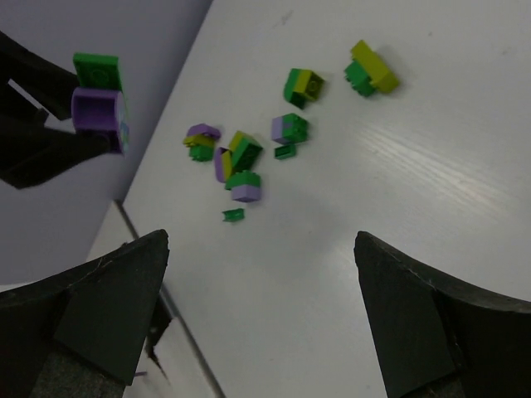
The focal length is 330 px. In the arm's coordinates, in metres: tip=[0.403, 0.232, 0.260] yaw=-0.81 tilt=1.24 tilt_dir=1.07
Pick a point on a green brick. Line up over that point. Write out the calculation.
Green brick: at (98, 70)
Going straight down, the gripper lands at: (429, 260)
Gap right in the picture ≈ -0.139 m
Gap up in the picture ≈ 0.135 m
Picture right, in the arm's axes = (cos(yaw), sin(yaw)) = (cos(-0.81), sin(-0.81)) = (0.689, -0.724)
Picture up, in the arm's axes = (-sin(yaw), cos(yaw)) = (0.724, 0.689)
Move = gap right × picture right + gap up × picture up = -0.139 × (0.689, -0.724) + 0.135 × (0.724, 0.689) = (0.002, 0.194) m
Target = tip + move = (0.403, 0.232) + (0.002, 0.194) = (0.405, 0.426) m
Distance to move = √(0.002² + 0.194²) = 0.194 m
Lined up to begin with (within 0.02 m)? 0.194 ≥ 0.02, so no
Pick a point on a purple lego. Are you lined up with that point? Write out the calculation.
Purple lego: at (246, 194)
Going straight down, the gripper lands at: (429, 260)
Gap right in the picture ≈ -0.231 m
Gap up in the picture ≈ 0.101 m
Picture right, in the arm's axes = (cos(yaw), sin(yaw)) = (cos(-0.81), sin(-0.81)) = (0.689, -0.724)
Picture up, in the arm's axes = (-sin(yaw), cos(yaw)) = (0.724, 0.689)
Move = gap right × picture right + gap up × picture up = -0.231 × (0.689, -0.724) + 0.101 × (0.724, 0.689) = (-0.086, 0.237) m
Target = tip + move = (0.403, 0.232) + (-0.086, 0.237) = (0.317, 0.469) m
Distance to move = √((-0.086)² + 0.237²) = 0.252 m
Lined up (within 0.02 m)? 0.252 ≥ 0.02, so no
